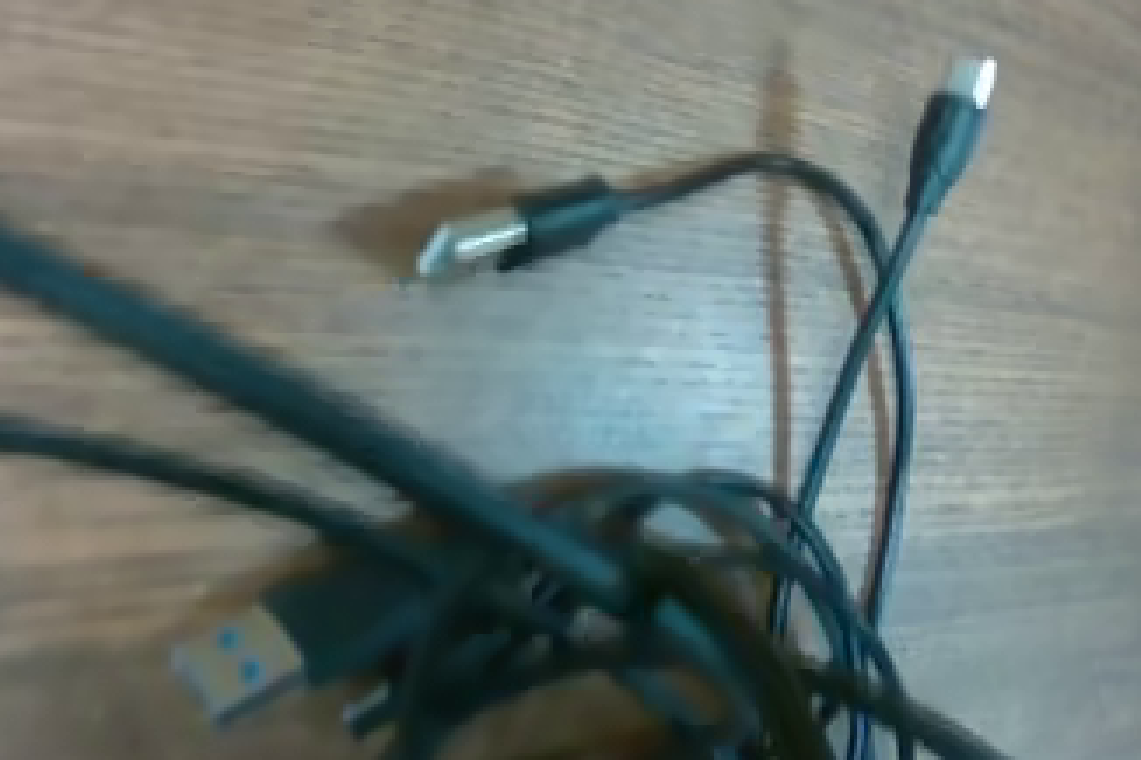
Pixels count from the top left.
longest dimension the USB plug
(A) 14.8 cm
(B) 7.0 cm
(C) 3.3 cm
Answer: C
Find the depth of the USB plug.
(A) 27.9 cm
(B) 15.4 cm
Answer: B
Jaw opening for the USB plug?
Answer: 1.6 cm.
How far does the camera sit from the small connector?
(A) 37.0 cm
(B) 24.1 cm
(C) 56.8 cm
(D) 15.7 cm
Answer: B
